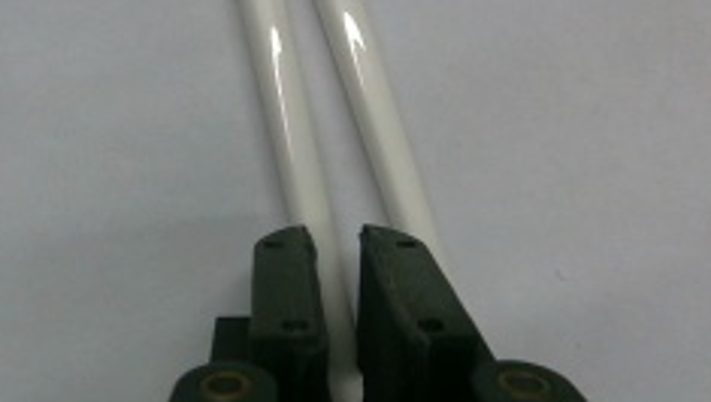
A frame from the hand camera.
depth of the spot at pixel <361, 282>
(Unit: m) I'd say 0.092 m.
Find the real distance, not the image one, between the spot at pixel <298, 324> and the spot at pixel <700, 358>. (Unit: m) Approximately 0.084 m.
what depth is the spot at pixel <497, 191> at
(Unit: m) Maybe 0.120 m.
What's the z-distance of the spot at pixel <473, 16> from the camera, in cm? I'd say 12.4 cm.
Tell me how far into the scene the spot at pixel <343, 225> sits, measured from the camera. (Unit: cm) It's about 11.2 cm away.
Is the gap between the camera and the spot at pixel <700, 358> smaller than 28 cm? yes
